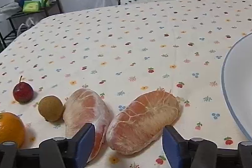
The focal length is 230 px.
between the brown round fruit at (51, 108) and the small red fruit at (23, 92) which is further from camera The small red fruit.
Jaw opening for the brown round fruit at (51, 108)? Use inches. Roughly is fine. Roughly 1 inch.
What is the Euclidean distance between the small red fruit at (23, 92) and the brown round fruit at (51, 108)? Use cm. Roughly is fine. Roughly 6 centimetres.
